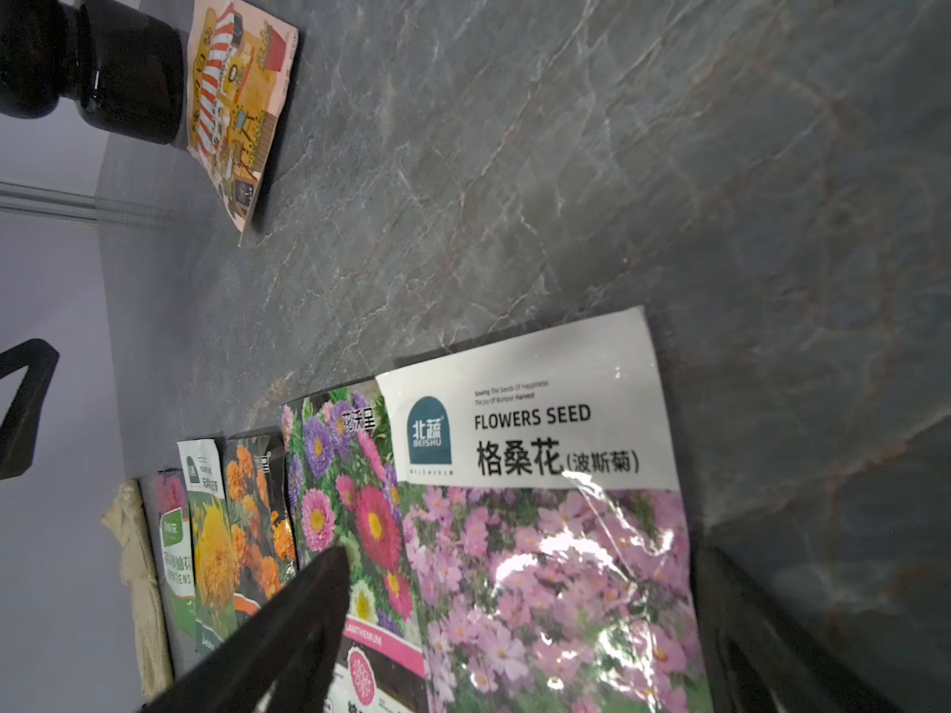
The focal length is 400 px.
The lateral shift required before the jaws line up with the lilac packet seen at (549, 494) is 0.9cm to the right.
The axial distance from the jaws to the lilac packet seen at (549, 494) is 2.6cm.
